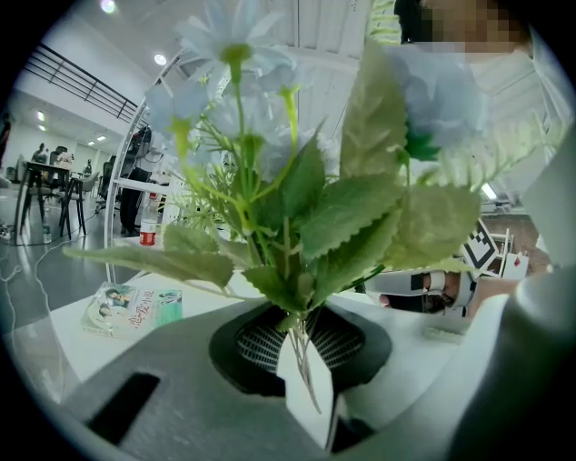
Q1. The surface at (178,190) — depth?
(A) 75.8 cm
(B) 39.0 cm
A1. (B)

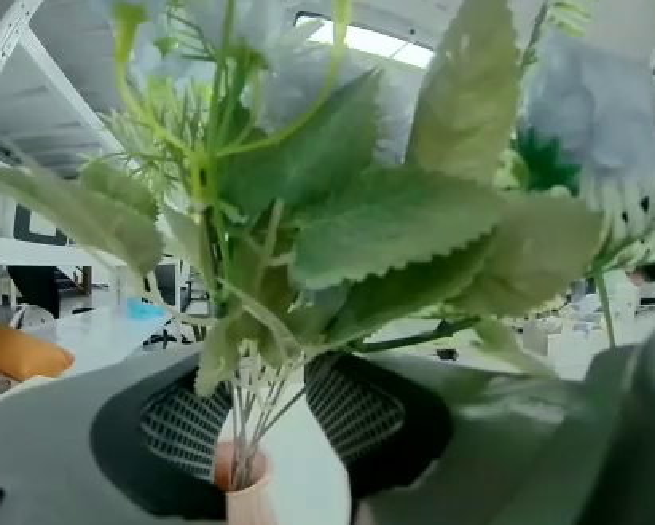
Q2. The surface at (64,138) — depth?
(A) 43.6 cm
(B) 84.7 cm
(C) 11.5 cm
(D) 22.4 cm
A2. (A)

